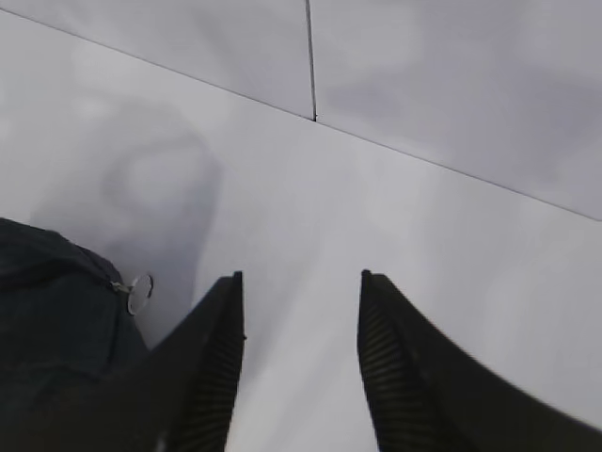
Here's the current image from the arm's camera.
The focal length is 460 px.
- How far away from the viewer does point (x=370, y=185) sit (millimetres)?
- roughly 399 millimetres
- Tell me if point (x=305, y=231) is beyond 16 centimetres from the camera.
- yes
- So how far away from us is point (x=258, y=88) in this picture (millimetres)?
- roughly 419 millimetres
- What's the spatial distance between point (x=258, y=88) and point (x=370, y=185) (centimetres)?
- roughly 13.4 centimetres
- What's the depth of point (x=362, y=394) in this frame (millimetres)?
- roughly 335 millimetres
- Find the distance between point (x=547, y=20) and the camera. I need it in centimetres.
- roughly 23.3 centimetres
